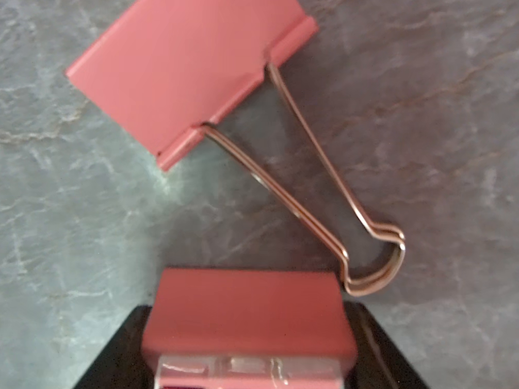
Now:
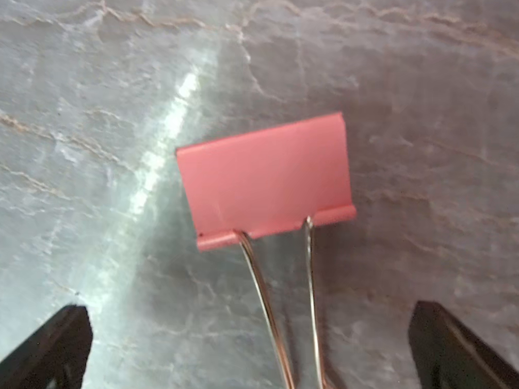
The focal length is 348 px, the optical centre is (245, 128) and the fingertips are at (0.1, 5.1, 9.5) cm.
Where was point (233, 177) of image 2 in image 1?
[150, 65]
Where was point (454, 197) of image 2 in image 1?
out of view
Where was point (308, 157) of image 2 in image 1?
out of view
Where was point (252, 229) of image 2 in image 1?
[212, 113]
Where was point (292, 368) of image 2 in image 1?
[332, 230]
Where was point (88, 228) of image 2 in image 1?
[49, 223]
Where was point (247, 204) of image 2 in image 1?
[186, 87]
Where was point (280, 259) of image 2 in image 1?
[267, 131]
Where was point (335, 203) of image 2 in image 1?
[286, 26]
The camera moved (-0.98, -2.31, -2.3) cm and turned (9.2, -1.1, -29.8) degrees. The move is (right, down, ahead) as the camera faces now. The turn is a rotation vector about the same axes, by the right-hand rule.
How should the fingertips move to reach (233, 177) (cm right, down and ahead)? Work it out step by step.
In image 1: (150, 65)
Lens distortion: small
With the camera's turn undone = (150, 65) rotated by (-9.2, 1.1, 29.8) degrees = (188, 83)
Shift in y = 83 − 177 = -94 px
Pixels from centre = 83 − 128 = -45 px
Depth = (focal length × move down − pixels from centre × move ahead) ÷ shift = (348 × (-2.31) − (-45) × (-2.3)) ÷ (-94) = (-803.88 − 103.5) ÷ (-94) = -907.38 ÷ (-94) = 9.7 cm
Right of the camera = (x − centre x) × depth ÷ focal length = (233 − 245) × 9.7 ÷ 348 = -0.3 cm
Down from the camera = (y − centre y) × depth ÷ focal length = (177 − 128) × 9.7 ÷ 348 = 1.4 cm
From the fingertips = (right, down, depth) − fingertips = (-0.3, 1.4, 9.7) − (0.1, 5.1, 9.5) = (-0.4, -3.7, 0.2) cm
Would closing now pinch that exact spot? no
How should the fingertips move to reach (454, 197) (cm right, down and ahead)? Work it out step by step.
In image 1: out of view, so can't triangulate
Depth by eye ≈ 12.3 cm
Right of the camera = (x − centre x) × depth ÷ focal length = (454 − 245) × 12.3 ÷ 348 = 7.4 cm
Down from the camera = (y − centre y) × depth ÷ focal length = (197 − 128) × 12.3 ÷ 348 = 2.4 cm
From the fingertips = (right, down, depth) − fingertips = (7.4, 2.4, 12.3) − (0.1, 5.1, 9.5) = (7.3, -2.7, 2.8) cm
Would closing now pinch that exact spot? no
